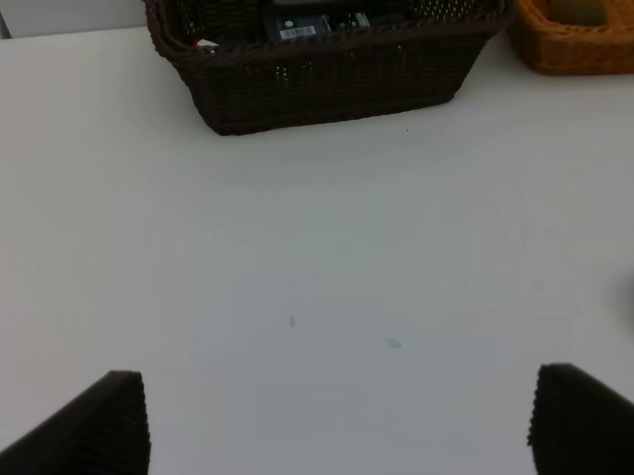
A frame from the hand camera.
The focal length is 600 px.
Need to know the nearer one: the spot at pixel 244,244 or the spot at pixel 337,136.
spot at pixel 244,244

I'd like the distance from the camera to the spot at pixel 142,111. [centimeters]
55.5

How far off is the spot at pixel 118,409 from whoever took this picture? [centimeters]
10.6

